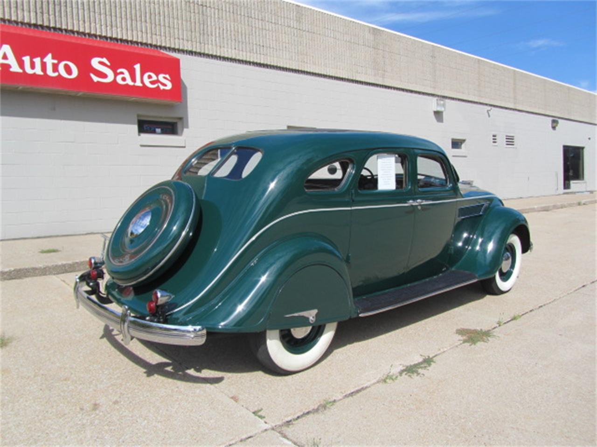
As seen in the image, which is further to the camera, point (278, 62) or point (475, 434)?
point (278, 62)

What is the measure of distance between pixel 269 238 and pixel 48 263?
4230 millimetres

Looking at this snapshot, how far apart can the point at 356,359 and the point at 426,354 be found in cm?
59

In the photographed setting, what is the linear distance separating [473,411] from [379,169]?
81.4 inches

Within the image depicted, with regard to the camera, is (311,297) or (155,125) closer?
(311,297)

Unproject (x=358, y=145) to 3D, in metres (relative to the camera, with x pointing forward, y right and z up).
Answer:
(3.95, 0.50, 0.65)

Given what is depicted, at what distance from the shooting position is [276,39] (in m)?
11.0

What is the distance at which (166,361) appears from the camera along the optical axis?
3.62m

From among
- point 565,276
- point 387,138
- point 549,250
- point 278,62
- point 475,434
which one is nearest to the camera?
point 475,434

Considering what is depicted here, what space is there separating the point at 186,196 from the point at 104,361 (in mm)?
1437

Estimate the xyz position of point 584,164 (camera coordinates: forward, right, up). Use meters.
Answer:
(24.72, 14.85, 3.09)

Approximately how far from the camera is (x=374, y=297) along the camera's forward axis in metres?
3.97

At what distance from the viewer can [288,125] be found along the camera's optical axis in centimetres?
1142

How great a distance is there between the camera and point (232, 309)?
9.82ft

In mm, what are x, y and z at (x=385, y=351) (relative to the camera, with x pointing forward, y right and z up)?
(3830, 701, -1035)

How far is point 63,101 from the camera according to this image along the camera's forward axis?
26.9 ft

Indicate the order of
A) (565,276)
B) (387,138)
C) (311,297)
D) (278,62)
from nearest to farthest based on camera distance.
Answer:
1. (311,297)
2. (387,138)
3. (565,276)
4. (278,62)

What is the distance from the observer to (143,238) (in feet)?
11.1

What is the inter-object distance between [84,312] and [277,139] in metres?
2.70

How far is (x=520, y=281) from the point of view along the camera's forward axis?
20.4 feet

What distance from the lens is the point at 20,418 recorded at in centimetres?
282

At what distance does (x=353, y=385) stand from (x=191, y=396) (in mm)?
1085

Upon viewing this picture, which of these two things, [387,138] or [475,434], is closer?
[475,434]
